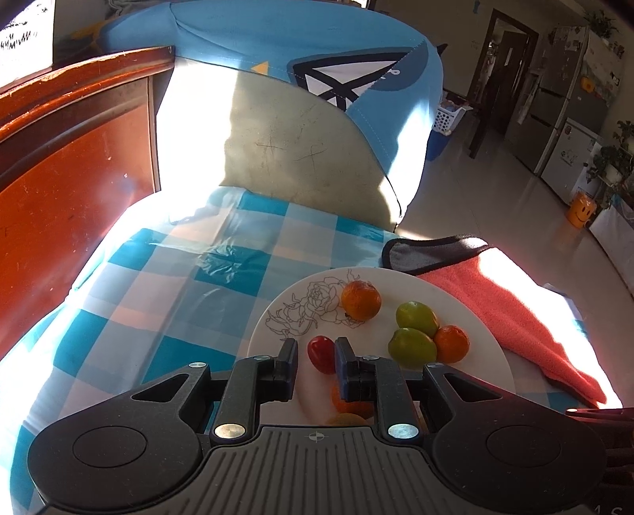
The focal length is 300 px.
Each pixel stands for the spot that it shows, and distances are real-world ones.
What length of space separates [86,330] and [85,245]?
0.312 feet

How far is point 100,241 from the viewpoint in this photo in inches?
9.58

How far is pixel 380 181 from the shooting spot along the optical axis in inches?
12.00

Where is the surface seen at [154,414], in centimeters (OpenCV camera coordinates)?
(-4.2, 3.6, 6.1)

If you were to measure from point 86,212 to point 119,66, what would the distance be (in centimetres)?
13.7

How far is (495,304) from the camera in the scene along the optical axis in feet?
0.84

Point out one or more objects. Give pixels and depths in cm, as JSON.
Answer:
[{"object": "red fruit", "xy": [322, 353], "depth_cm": 18.2}]

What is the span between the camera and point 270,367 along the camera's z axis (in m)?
0.10

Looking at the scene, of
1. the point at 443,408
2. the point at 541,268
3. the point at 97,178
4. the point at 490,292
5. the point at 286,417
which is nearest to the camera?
the point at 443,408

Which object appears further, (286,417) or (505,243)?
(505,243)

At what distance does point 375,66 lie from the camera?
22.3 cm

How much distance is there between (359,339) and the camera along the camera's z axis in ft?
0.71

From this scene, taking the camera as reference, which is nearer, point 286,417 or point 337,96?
point 286,417

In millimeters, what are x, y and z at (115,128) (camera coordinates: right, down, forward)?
(-196, -141, 211)

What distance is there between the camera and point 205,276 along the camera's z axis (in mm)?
237

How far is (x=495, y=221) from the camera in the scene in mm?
1235

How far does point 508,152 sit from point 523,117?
1.637 ft

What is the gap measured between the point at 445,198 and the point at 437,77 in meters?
1.13
